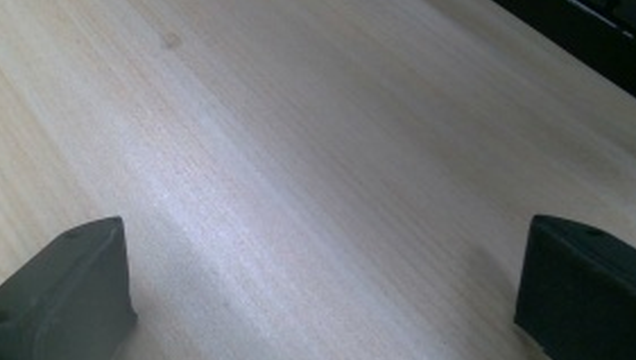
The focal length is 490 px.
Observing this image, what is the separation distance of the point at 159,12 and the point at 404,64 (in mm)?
75

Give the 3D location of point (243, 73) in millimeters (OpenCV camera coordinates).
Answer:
(-21, -29, 137)

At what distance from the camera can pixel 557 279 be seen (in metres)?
0.08

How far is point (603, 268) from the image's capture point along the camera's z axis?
0.07 meters

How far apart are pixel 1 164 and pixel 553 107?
0.14 meters

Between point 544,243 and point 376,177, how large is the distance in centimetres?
4.4

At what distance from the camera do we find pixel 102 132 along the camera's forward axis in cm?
12.4

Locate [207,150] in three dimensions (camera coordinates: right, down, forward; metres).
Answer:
(-0.028, -0.007, 0.122)

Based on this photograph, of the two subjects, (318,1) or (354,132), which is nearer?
(354,132)

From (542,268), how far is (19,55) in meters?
0.14

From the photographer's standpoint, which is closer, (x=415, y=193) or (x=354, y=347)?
(x=354, y=347)

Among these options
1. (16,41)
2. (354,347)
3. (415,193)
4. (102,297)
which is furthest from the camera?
(16,41)

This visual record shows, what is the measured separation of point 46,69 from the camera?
0.14m

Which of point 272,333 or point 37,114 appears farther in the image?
point 37,114

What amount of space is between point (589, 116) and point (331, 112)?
6.6 centimetres

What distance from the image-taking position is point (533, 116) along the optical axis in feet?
0.43

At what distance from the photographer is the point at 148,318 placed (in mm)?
99

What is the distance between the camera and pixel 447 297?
0.343 feet

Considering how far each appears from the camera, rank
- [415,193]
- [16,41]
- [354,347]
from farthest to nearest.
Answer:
[16,41], [415,193], [354,347]

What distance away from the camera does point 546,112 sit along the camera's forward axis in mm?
133

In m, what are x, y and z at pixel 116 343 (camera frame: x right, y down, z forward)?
(-0.038, 0.031, 0.088)

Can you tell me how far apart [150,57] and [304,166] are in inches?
2.25

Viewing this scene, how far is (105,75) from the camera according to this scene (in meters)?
0.14
